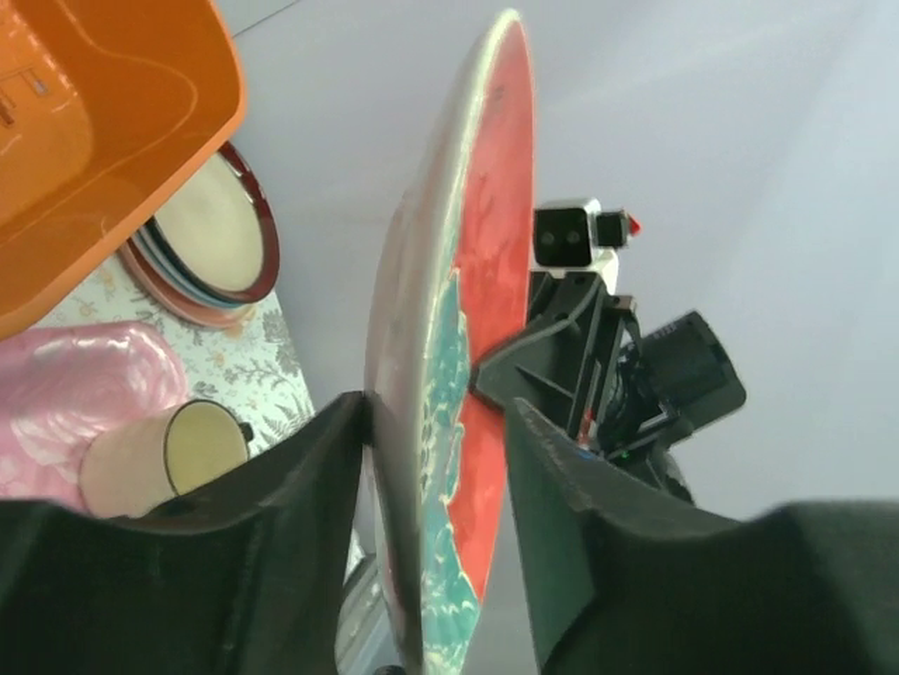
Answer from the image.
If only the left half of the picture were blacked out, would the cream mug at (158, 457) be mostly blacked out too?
yes
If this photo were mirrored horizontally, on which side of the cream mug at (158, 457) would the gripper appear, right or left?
left
